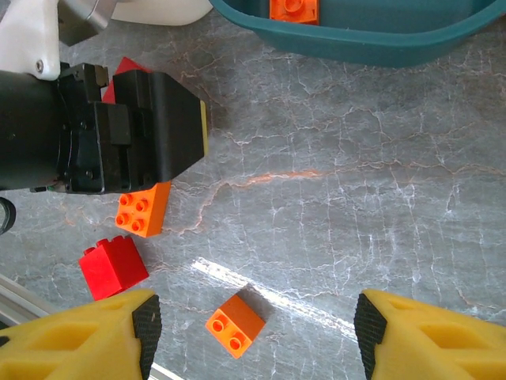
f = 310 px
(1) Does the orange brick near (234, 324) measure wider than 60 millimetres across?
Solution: No
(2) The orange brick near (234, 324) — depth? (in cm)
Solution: The orange brick near (234, 324) sits about 20.4 centimetres away.
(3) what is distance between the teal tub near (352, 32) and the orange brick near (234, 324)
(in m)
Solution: The distance is about 0.183 metres.
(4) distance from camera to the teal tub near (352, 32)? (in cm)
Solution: Looks like 14.0 centimetres.
